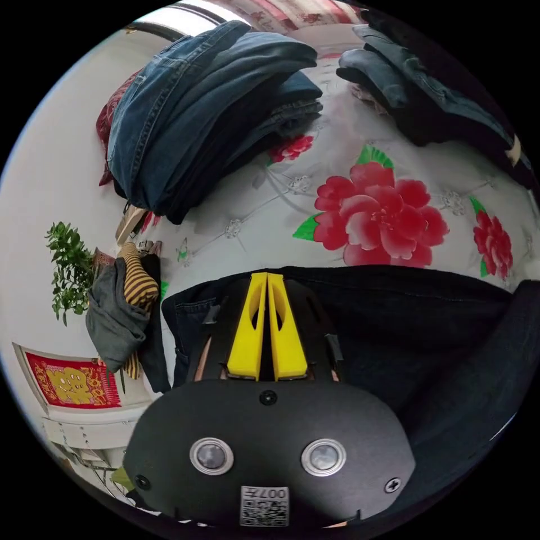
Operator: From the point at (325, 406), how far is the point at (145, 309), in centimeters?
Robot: It comes to 39.1 cm.
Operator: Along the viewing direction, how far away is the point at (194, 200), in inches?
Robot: The point at (194, 200) sits about 10.5 in away.
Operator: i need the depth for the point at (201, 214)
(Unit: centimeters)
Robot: 29.5 cm.
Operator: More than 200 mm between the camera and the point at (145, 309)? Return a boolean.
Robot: True
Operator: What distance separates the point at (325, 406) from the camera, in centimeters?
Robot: Close to 4.2 cm.
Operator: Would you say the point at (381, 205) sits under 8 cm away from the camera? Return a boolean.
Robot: False
